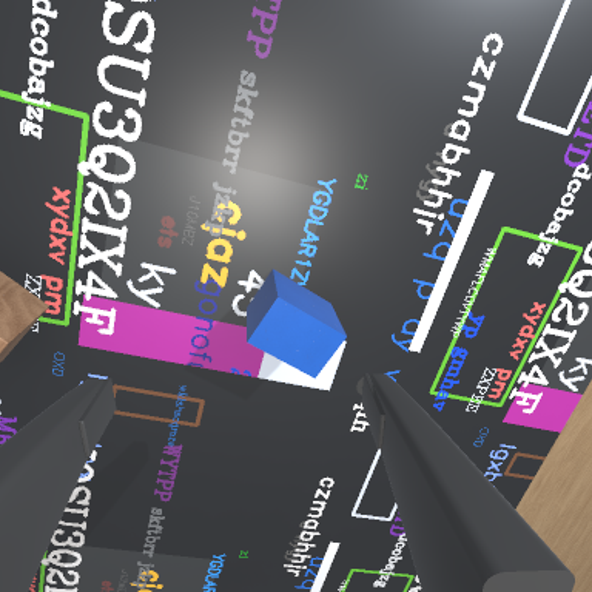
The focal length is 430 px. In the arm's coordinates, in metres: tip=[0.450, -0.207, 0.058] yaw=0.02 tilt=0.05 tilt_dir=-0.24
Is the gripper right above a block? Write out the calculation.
Block: at (293, 324)
Going straight down, the gripper lands at: (242, 275)
Offset right in the image ≈ 0.025 m
Offset up in the image ≈ -0.011 m
Image right, in the arm's axes = (cos(yaw), sin(yaw)) = (cos(0.02), sin(0.02)) = (1.000, 0.020)
Image up, in the arm's axes = (-sin(yaw), cos(yaw)) = (-0.020, 1.000)
Move = offset right × image right + offset up × image up = 0.025 × (1.000, 0.020) + (-0.011) × (-0.020, 1.000) = (0.025, -0.010) m
Goal = tip + move = (0.450, -0.207) + (0.025, -0.010) = (0.475, -0.217) m
Length of the move = √(0.025² + (-0.010)²) = 0.027 m
Lined up (within 0.02 m)? 0.027 ≥ 0.02, so no
